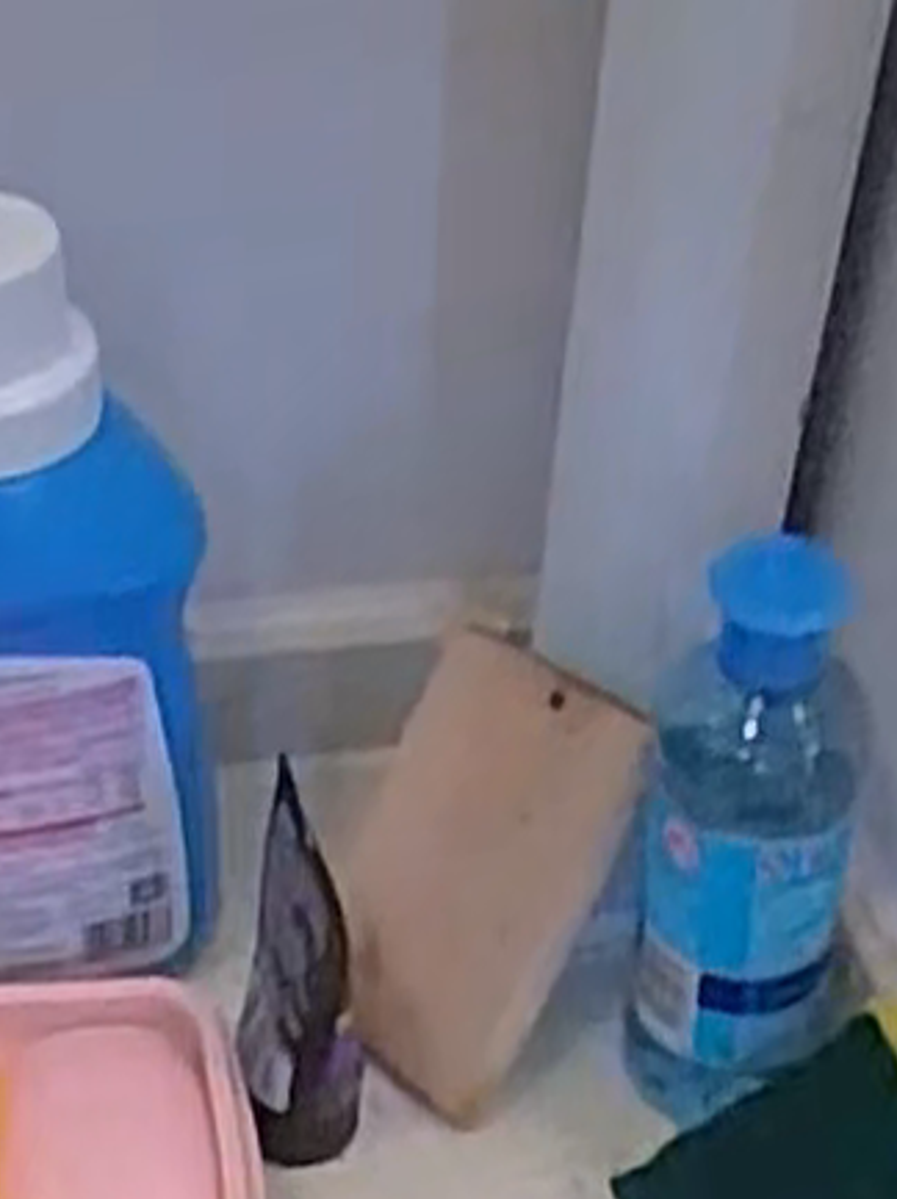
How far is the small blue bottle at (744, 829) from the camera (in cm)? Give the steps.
Edges: (762, 534), (715, 1114)
Real size ≈ 13.7 cm
Size in pixels = sqrt((762 - 715)^2 + (1114 - 534)^2) = 582 px
Focal length ≈ 2170 px
Distance = focal length * real size / size in pixels = 2170 * 13.7 / 582 = 51.1 cm
